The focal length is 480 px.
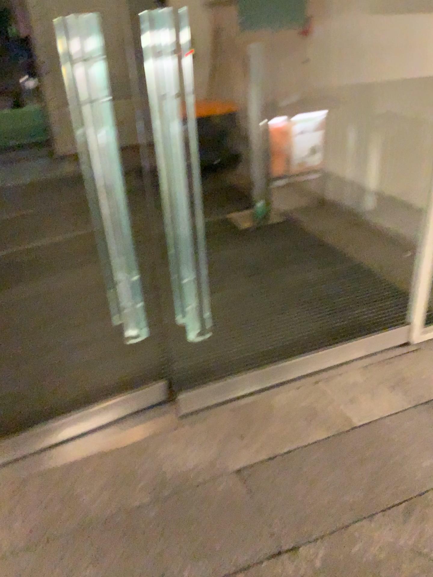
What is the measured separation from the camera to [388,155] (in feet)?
11.1

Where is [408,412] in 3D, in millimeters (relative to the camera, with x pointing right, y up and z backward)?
(823, -557, -2064)

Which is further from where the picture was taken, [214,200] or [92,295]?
[214,200]

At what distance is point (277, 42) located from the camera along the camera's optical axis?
171 inches

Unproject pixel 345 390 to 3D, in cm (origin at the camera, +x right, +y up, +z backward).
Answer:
(59, -49, -221)

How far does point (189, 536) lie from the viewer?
160cm

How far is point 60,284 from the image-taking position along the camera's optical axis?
11.1ft

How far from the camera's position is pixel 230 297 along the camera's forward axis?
305 cm

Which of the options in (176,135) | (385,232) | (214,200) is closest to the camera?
(176,135)

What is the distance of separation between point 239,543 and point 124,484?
19.4 inches

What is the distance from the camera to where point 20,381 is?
7.96ft

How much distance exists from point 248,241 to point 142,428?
2109 millimetres

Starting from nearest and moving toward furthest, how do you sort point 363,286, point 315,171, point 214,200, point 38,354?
point 38,354 < point 363,286 < point 315,171 < point 214,200

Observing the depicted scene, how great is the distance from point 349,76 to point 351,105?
0.68ft

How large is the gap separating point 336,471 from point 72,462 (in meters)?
1.03

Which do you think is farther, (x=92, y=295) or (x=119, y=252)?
(x=92, y=295)

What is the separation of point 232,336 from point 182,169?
1.26 metres

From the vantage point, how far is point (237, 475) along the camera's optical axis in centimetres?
182

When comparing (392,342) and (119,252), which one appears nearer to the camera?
(119,252)

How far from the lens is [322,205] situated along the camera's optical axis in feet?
14.5

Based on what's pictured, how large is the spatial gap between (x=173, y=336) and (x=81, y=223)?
2.28 meters

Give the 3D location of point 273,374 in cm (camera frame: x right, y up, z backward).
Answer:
(27, -43, -224)

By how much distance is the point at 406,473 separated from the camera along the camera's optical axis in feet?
5.80
